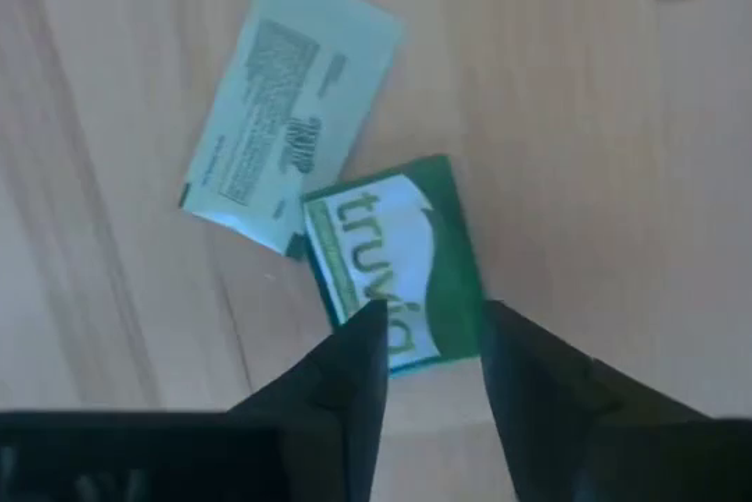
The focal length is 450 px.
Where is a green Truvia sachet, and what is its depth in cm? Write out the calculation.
Location: (390, 255)
Endpoints: (371, 176), (421, 367)
Apparent size = √((421 − 371)² + (367 − 176)²) = 197 px
Actual size ≈ 5.2 cm
Depth = focal length × actual size ÷ apparent size = 450 × 5.2 ÷ 197 = 11.9 cm
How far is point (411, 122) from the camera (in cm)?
11.2
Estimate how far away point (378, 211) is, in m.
0.114
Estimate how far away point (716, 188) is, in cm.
11.1
